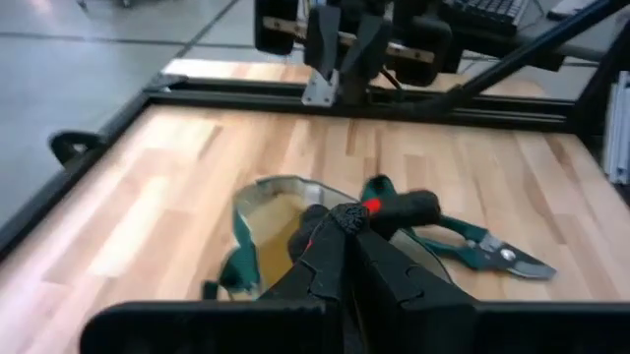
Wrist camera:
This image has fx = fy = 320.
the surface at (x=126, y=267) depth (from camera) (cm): 34.4
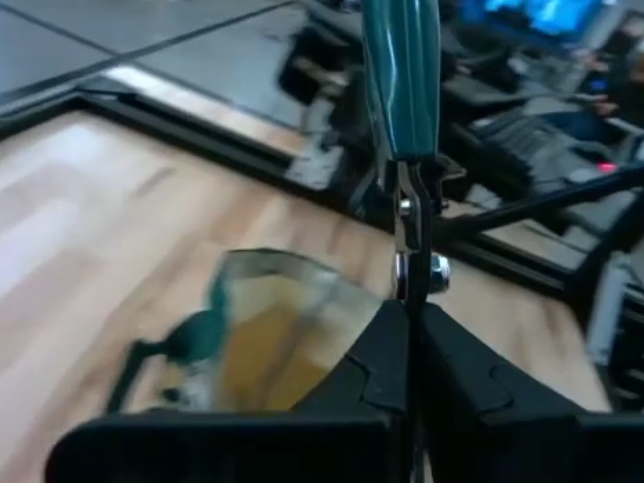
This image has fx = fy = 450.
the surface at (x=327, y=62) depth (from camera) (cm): 37.8
